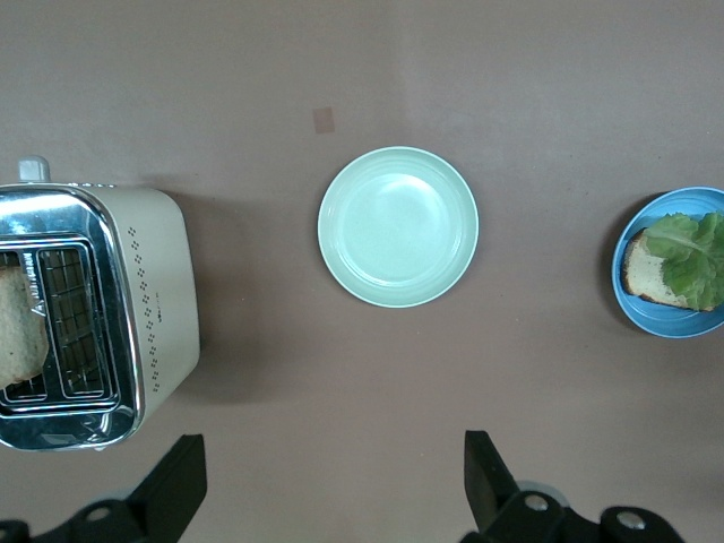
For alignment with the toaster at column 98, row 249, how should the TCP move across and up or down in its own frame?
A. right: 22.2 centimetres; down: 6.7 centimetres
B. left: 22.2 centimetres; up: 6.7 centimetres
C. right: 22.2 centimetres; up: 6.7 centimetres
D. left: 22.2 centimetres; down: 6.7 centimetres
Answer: B
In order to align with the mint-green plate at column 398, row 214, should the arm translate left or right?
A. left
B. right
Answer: B
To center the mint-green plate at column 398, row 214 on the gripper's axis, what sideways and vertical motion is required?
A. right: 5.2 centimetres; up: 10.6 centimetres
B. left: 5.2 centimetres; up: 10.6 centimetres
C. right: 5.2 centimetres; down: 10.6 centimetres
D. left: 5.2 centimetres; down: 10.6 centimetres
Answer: A
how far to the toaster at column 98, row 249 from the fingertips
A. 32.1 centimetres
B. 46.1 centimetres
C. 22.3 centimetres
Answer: A
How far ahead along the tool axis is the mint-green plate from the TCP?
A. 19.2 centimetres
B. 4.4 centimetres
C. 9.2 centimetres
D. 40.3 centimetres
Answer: D
